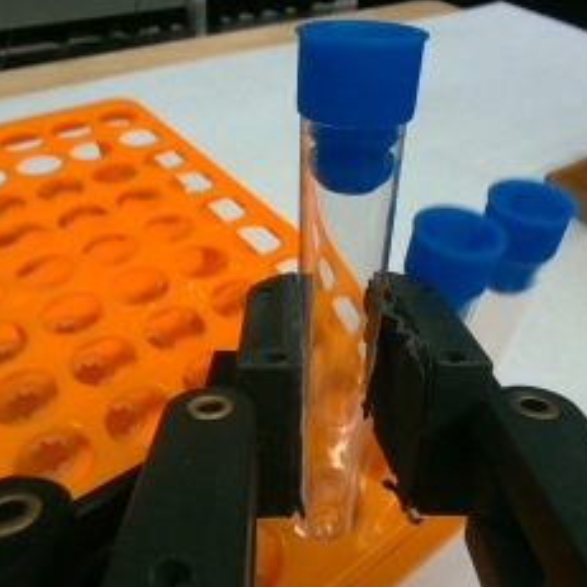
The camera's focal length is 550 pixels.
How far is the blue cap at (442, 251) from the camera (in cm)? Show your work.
True span ~ 1.4 cm
Edge pixels: (413, 237), (488, 274)
Apparent span = sqrt((488 - 413)**2 + (274 - 237)**2) = 84 px
Depth = focal length * true span / apparent span = 550 * 1.4 / 84 = 9.2 cm
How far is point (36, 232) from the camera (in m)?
0.197
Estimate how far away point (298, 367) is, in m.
0.078
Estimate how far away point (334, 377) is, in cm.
8.3
